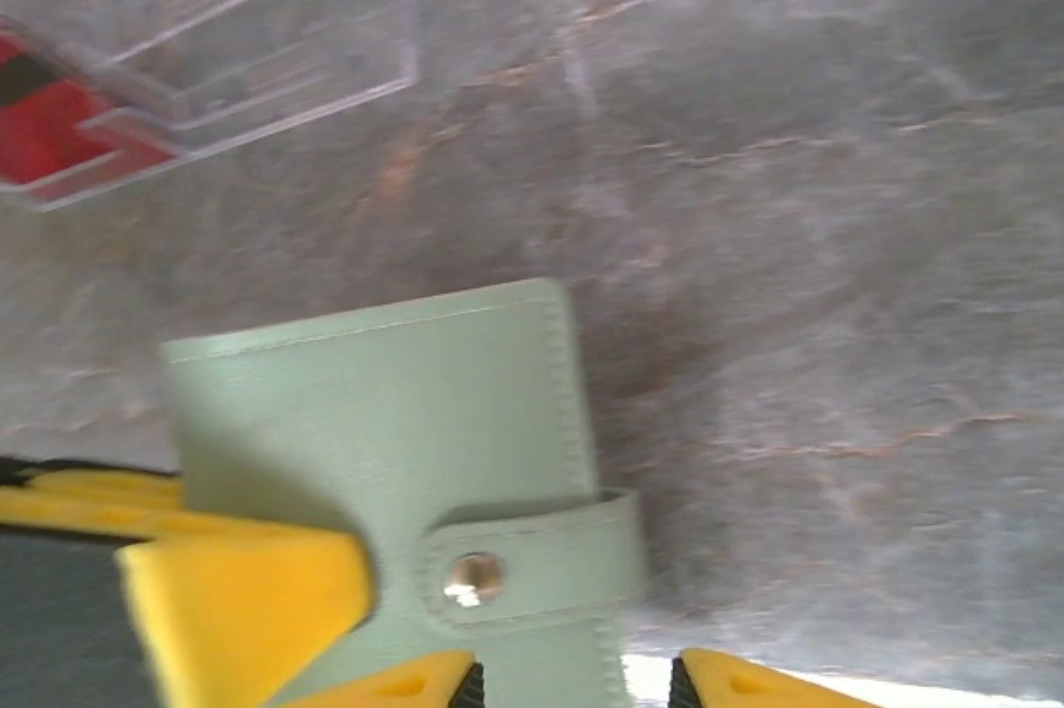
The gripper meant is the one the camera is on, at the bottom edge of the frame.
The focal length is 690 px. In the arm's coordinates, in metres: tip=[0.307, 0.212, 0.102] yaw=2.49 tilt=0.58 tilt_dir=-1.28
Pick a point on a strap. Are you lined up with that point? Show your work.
Strap: pixel (572, 565)
Spot straight below the gripper: (742, 523)
Offset right in the picture ≈ -0.019 m
Offset up in the picture ≈ 0.003 m
Picture right, in the arm's axes = (cos(yaw), sin(yaw)) = (cos(2.49), sin(2.49)) = (-0.795, 0.606)
Picture up, in the arm's axes = (-sin(yaw), cos(yaw)) = (-0.606, -0.795)
Move = offset right × picture right + offset up × picture up = -0.019 × (-0.795, 0.606) + 0.003 × (-0.606, -0.795) = (0.013, -0.014) m
New position = tip + move = (0.307, 0.212) + (0.013, -0.014) = (0.320, 0.198) m
Distance to move = √(0.013² + (-0.014)²) = 0.019 m
Lined up (within 0.02 m)? 0.019 < 0.02, so yes
